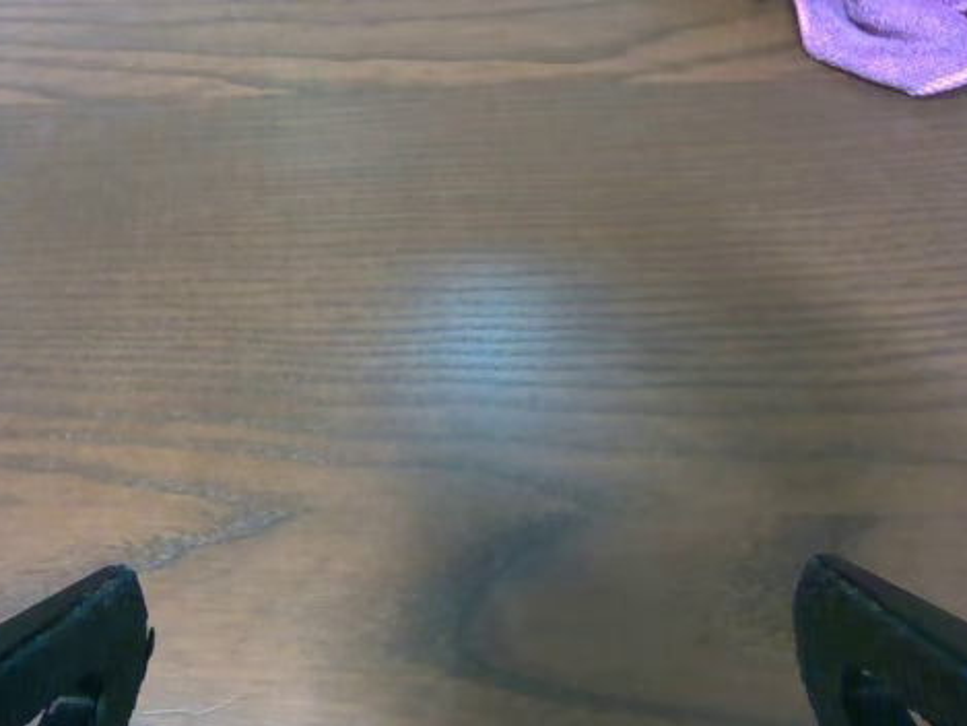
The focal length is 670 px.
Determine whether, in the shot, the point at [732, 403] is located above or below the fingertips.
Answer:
The point at [732, 403] appears above the fingertips in the shot.
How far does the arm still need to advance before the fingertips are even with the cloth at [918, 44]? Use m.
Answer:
Something like 0.207 metres.
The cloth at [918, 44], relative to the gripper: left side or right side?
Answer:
Looks like right.
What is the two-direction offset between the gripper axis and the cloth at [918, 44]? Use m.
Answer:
It's 0.173 metres to the right and 0.079 metres up.
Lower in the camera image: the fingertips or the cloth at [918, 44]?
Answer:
The fingertips are lower in the camera image.
